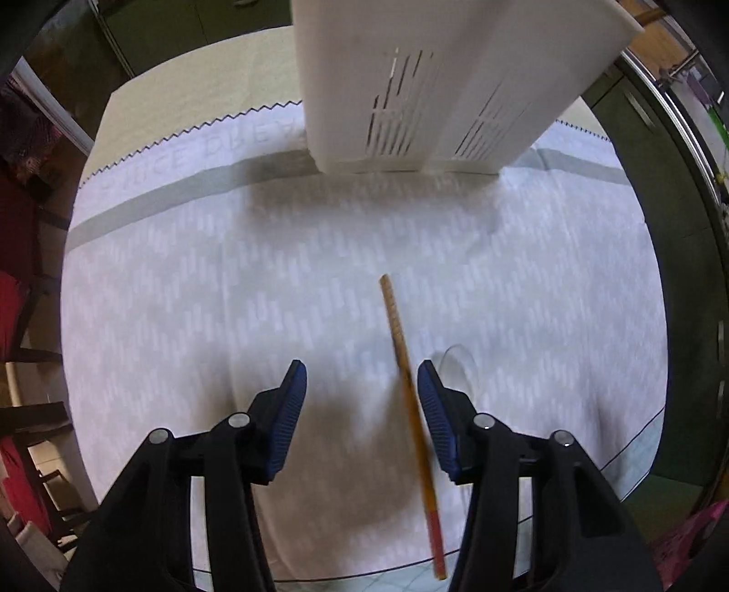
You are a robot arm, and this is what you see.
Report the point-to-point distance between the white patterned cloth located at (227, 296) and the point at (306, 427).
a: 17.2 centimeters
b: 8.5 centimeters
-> b
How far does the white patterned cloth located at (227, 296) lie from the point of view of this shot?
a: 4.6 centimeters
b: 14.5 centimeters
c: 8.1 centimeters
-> b
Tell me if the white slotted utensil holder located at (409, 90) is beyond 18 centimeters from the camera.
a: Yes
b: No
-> b
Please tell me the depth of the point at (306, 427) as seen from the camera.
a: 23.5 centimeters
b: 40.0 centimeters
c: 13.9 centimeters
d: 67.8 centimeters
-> c
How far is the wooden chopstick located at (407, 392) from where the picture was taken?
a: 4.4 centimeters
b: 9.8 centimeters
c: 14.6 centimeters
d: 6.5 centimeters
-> c
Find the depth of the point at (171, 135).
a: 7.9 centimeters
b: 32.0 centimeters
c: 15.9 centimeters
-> c
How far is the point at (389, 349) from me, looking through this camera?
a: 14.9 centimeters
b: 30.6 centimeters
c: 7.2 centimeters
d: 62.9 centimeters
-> a
